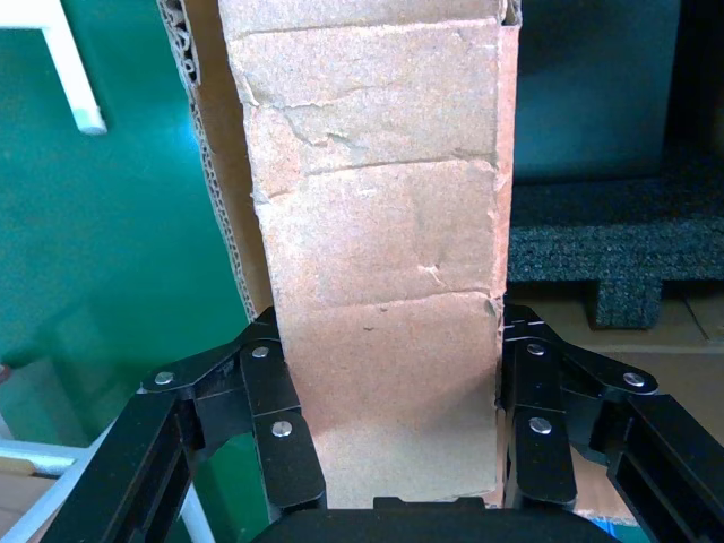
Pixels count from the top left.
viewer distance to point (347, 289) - 11.9 centimeters
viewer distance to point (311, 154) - 10.7 centimeters
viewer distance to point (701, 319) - 34.3 centimeters
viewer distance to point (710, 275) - 30.4 centimeters
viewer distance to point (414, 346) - 12.5 centimeters
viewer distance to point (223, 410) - 12.1 centimeters
